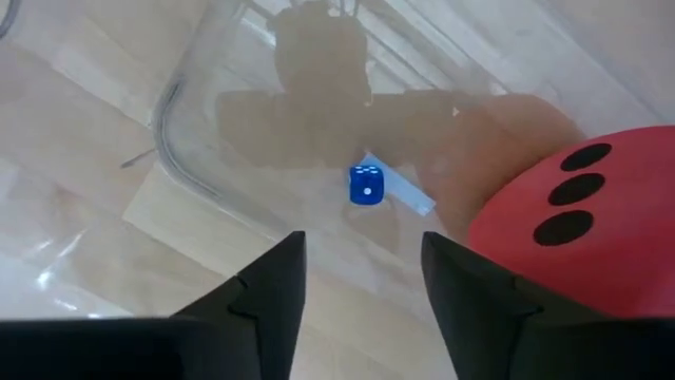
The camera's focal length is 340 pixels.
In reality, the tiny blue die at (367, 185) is 1.5 centimetres wide.
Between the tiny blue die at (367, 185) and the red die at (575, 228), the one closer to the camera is the red die.
